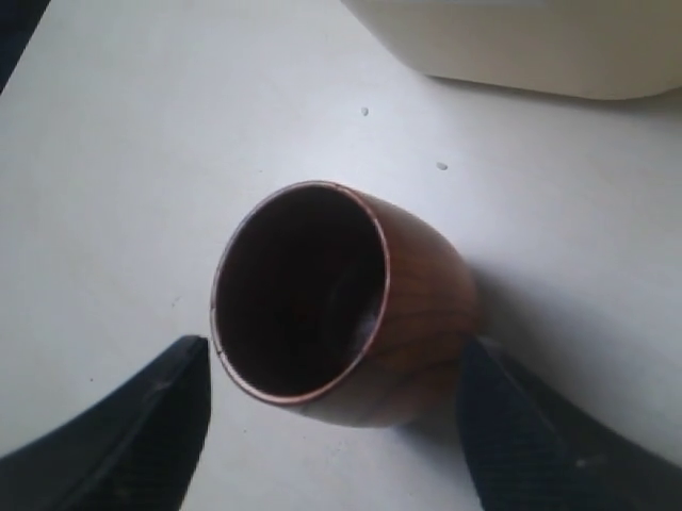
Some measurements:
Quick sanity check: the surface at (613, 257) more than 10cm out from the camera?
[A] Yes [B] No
A
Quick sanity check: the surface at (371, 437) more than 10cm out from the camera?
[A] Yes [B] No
A
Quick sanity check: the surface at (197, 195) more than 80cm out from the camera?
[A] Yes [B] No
B
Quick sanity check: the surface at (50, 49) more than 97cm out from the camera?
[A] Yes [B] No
B
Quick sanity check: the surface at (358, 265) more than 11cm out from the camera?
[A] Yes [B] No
A
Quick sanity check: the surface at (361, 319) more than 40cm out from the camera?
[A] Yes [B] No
B
